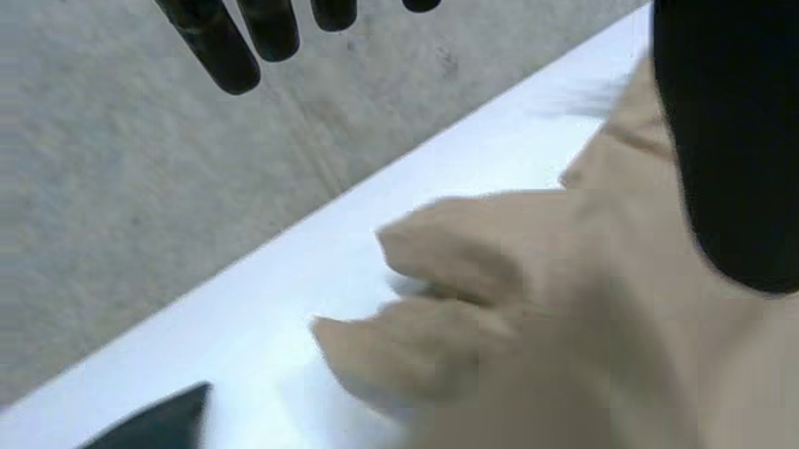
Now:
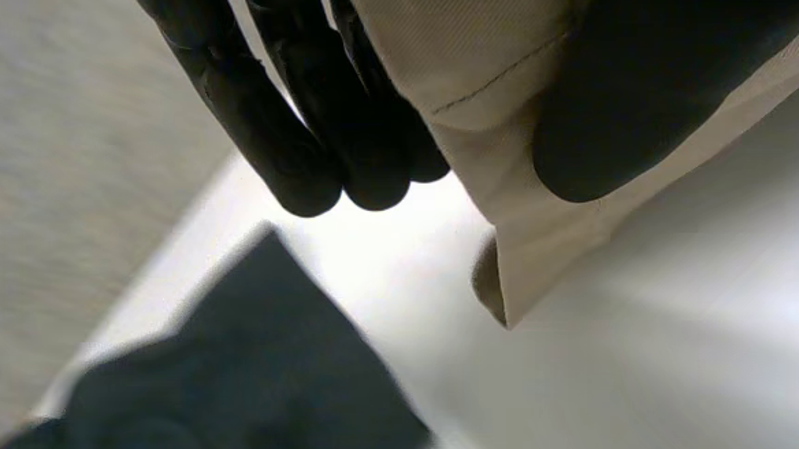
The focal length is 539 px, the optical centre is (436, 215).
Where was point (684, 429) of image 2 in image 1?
out of view
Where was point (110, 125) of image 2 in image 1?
[139, 210]
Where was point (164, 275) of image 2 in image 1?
[121, 367]
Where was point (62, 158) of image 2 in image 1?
[86, 227]
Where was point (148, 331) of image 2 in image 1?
[74, 427]
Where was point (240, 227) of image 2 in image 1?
[191, 365]
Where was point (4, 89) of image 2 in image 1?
[64, 160]
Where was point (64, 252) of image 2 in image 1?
[52, 307]
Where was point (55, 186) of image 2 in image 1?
[70, 249]
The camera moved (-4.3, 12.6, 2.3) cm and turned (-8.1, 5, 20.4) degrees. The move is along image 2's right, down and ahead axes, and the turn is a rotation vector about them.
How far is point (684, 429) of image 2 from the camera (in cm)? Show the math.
Same point in image 1: out of view, so can't triangulate
Depth by eye ≈ 14.8 cm
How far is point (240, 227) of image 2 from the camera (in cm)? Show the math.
Same point in image 1: (191, 365)
Lens distortion: small
Corrected for the turn = (191, 365) rotated by (8.1, -5, -20.4) degrees = (200, 374)
Disparity in y = 374 − 227 = 147 px
Pixels from centre = 374 − 215 = 159 px
Depth = (focal length × move down − pixels from centre × move ahead) / disparity = (539 × 12.6 − 159 × 2.3) / 147 = (6791.4 − 365.7) / 147 = 6425.7 / 147 = 43.7 cm
